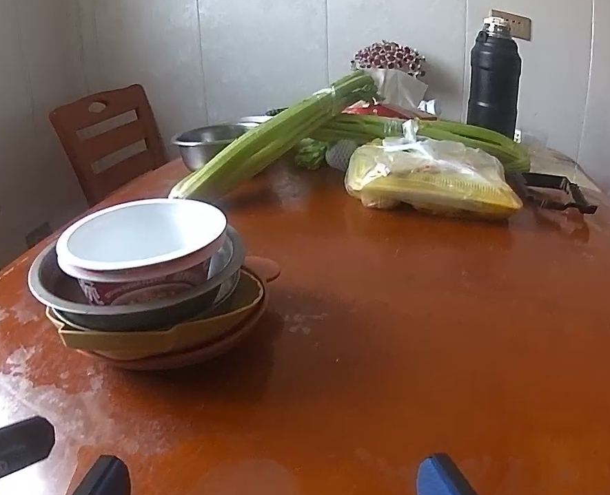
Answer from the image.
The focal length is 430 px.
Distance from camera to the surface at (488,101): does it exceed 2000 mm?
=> no
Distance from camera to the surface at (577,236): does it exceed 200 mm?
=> yes
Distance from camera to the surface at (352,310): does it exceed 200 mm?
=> yes
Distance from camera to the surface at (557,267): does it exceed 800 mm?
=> no
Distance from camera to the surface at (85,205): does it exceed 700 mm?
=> yes
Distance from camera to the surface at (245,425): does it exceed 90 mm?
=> yes
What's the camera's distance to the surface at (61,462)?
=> 186 mm
